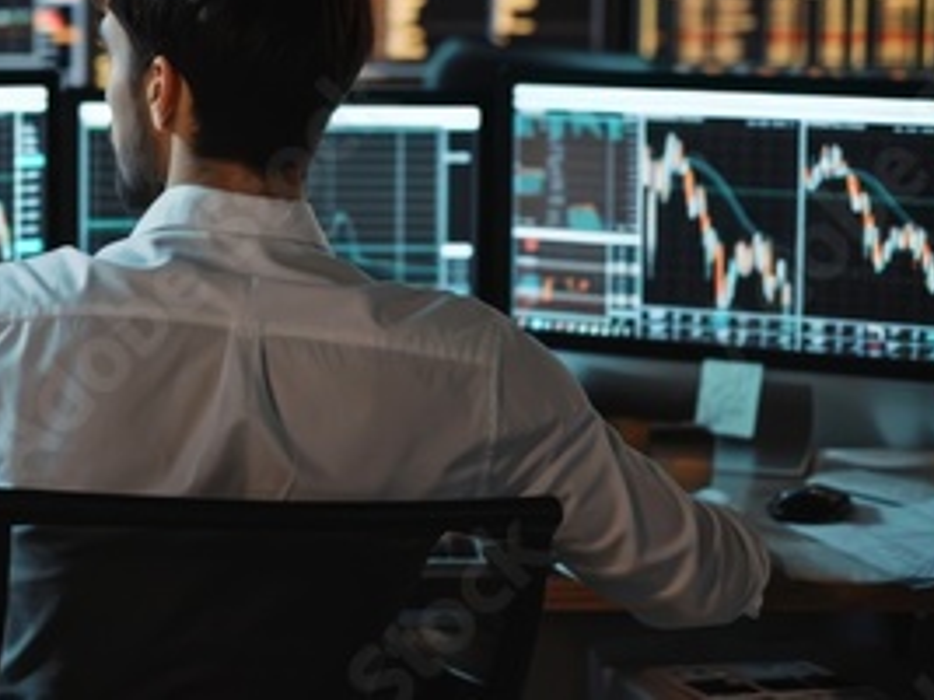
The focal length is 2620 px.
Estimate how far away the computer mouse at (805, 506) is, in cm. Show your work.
Endpoints: (767, 505), (854, 506)
Actual span ≈ 9.9 cm
Span in pixels = √((854 − 767)² + (506 − 505)²) = 87 px
Depth = focal length × actual span ÷ span in pixels = 2620 × 9.9 ÷ 87 = 298.1 cm
